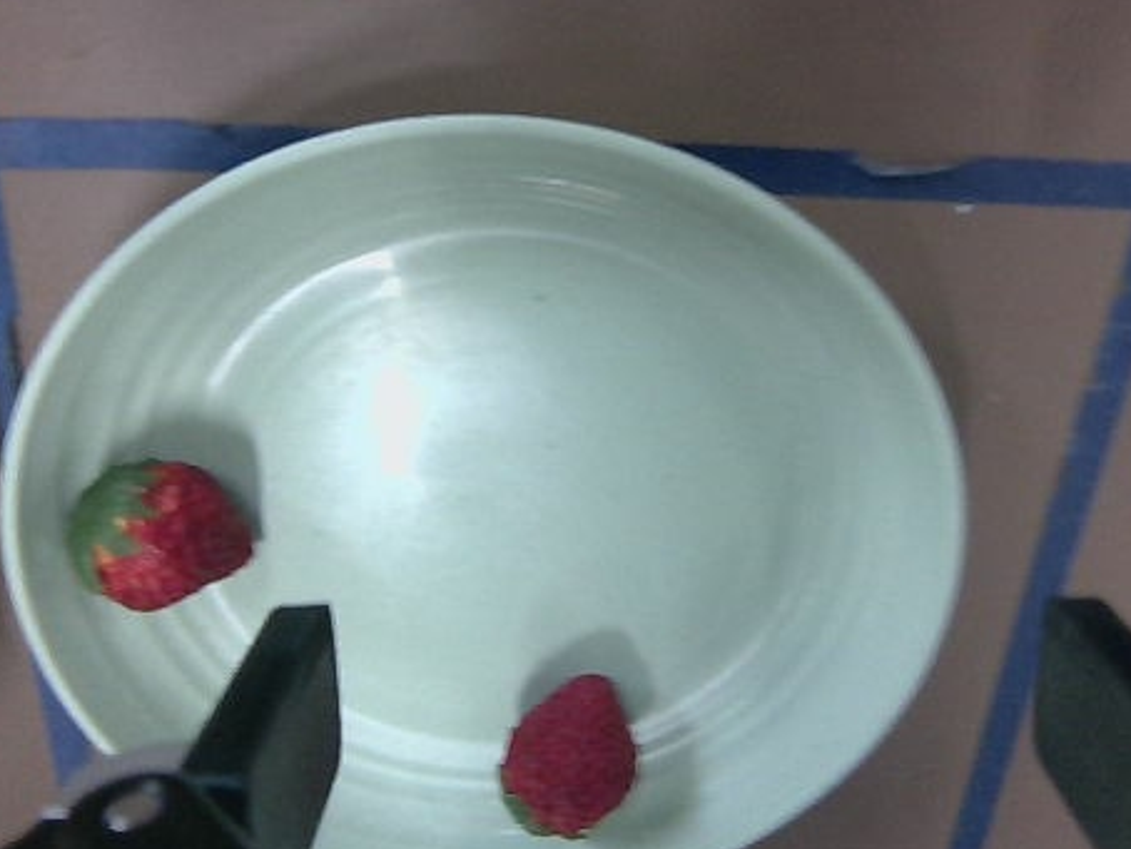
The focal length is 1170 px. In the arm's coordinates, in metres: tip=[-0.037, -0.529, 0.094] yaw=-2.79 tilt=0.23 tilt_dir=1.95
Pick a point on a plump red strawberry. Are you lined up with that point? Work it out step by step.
Plump red strawberry: pixel (158, 531)
Going straight down, the gripper lands at: (660, 345)
Offset right in the picture: about -0.101 m
Offset up in the picture: about -0.029 m
Picture right, in the arm's axes = (cos(yaw), sin(yaw)) = (cos(-2.79), sin(-2.79)) = (-0.939, -0.344)
Picture up, in the arm's axes = (-sin(yaw), cos(yaw)) = (0.344, -0.939)
Move = offset right * picture right + offset up * picture up = -0.101 * (-0.939, -0.344) + (-0.029) * (0.344, -0.939) = (0.085, 0.062) m
Goal = tip + move = (-0.037, -0.529) + (0.085, 0.062) = (0.048, -0.467) m
Distance to move = sqrt(0.085^2 + 0.062^2) = 0.105 m
Lined up (within 0.02 m)? 0.105 >= 0.02, so no
